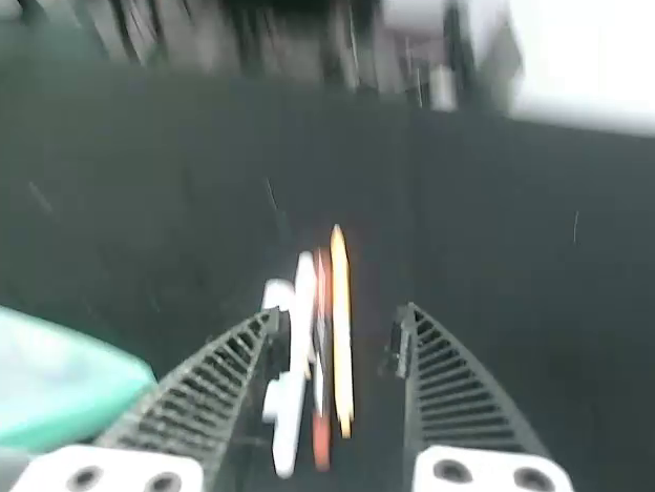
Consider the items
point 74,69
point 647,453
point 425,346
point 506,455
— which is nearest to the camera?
point 506,455

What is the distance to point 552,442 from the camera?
311 mm

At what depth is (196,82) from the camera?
42.4 centimetres

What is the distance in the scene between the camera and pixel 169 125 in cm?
39.8

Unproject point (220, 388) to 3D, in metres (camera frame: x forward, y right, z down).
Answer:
(0.097, -0.021, 0.029)

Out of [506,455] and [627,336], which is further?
[627,336]

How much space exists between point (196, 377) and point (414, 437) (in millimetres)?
45

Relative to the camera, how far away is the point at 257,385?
10.7cm

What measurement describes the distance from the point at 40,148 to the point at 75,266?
11.4 cm

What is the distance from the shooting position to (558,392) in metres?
0.324

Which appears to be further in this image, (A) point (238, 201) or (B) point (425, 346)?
(A) point (238, 201)

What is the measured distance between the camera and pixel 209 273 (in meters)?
0.340

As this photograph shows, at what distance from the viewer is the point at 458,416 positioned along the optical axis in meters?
0.088

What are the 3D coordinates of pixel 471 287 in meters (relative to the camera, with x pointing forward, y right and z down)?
(0.353, 0.106, 0.030)

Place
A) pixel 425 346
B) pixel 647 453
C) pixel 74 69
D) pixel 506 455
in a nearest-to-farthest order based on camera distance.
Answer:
pixel 506 455 → pixel 425 346 → pixel 647 453 → pixel 74 69

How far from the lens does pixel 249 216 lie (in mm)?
364

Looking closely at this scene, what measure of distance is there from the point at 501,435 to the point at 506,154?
368mm

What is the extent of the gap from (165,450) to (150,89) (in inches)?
15.59

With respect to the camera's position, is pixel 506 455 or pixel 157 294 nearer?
pixel 506 455

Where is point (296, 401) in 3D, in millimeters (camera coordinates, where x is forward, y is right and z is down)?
(307, -20, 99)

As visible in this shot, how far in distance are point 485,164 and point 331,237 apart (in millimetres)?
151

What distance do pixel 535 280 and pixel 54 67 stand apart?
444 millimetres

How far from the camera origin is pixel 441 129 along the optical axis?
0.418 metres
